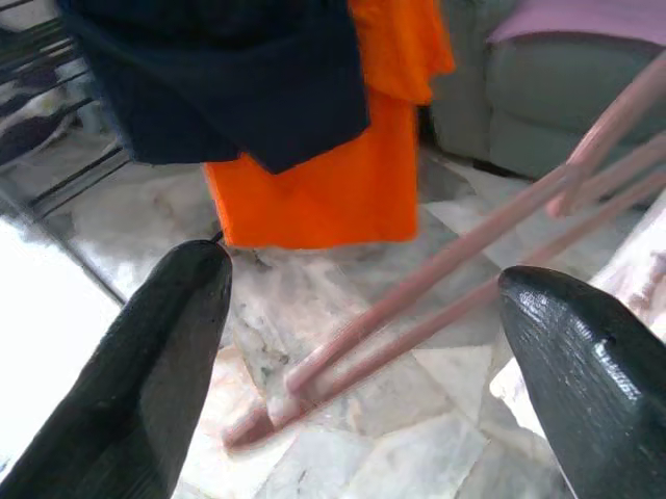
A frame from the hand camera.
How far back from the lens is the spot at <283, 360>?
I'd say 34.5 inches.
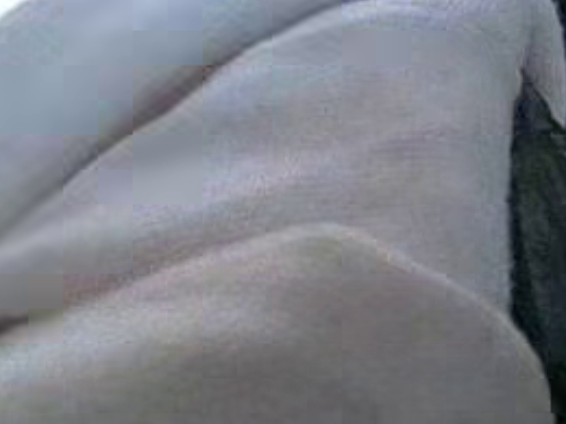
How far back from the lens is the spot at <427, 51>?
I'd say 2.8 inches.
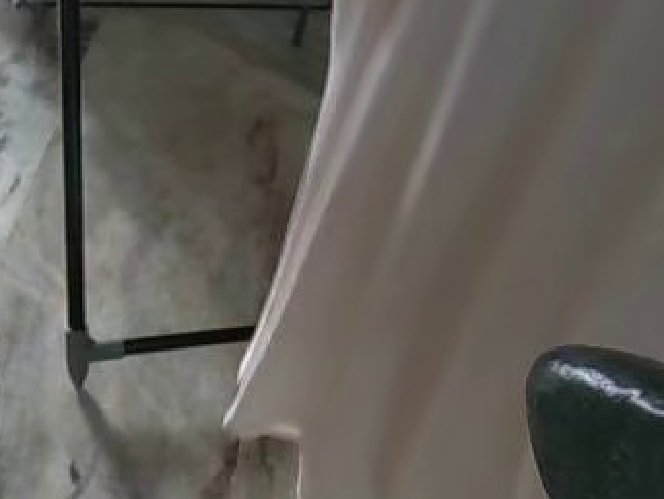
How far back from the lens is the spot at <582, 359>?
I'd say 3.8 inches.
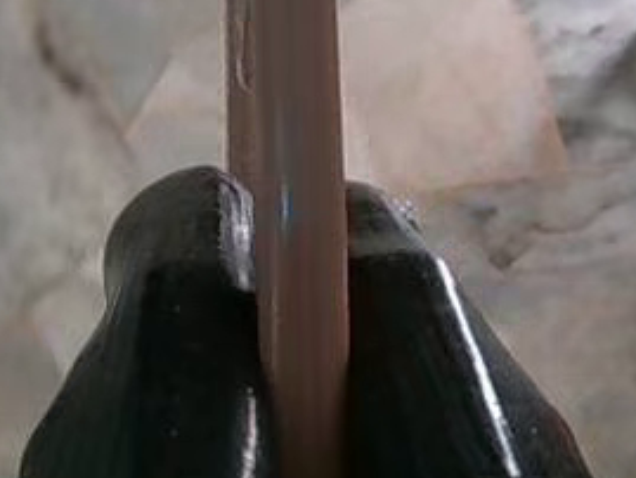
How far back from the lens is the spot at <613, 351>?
I'd say 35.6 inches.
